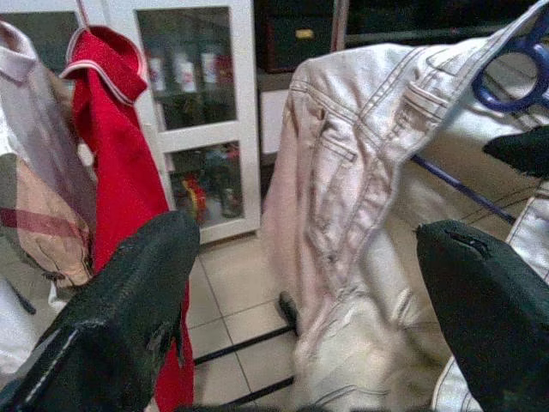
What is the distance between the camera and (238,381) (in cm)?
89.2

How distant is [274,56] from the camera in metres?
1.06

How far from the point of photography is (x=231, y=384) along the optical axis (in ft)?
2.90

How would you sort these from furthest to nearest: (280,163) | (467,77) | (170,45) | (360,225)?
(170,45)
(280,163)
(360,225)
(467,77)

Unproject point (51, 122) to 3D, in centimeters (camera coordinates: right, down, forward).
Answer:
(-24.8, -9.3, 37.7)

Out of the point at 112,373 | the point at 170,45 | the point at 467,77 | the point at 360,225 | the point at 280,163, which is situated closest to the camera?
the point at 112,373

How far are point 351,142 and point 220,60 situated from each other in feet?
2.60

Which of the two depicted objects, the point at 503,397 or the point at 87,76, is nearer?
the point at 503,397

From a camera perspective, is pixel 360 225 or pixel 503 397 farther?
pixel 360 225

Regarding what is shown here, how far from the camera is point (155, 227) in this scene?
8.4 cm

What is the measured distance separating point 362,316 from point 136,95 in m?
0.33

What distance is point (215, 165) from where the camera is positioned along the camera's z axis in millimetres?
1153

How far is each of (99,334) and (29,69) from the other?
399mm

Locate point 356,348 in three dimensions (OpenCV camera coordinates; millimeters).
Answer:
(79, 141, 344)

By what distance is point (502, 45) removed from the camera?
0.679ft

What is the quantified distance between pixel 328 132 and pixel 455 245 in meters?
0.25

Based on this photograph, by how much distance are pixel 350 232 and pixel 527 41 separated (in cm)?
17.6

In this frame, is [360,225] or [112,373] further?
[360,225]

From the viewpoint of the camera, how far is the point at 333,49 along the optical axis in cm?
56.0

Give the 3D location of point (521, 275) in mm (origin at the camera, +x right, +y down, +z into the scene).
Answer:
(47, 13, 66)

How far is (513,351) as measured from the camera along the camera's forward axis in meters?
0.06

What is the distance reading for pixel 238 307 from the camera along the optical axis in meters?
1.07

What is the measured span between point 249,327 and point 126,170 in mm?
789
